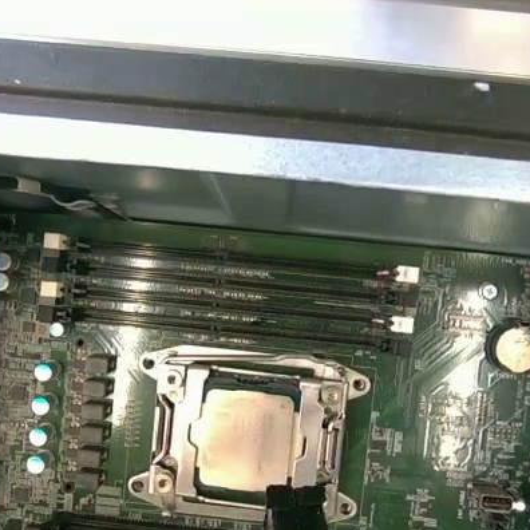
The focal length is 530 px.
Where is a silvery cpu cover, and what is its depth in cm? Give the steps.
Pixel: (327, 432)
Endpoints: (242, 518), (256, 351)
Apparent size = sqrt((256 - 242)**2 + (518 - 351)**2) = 168 px
Actual size ~ 7.5 cm
Depth = focal length * actual size / apparent size = 530 * 7.5 / 168 = 23.7 cm
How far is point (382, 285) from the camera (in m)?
0.230
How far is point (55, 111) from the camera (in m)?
0.087
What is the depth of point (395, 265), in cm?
22.2
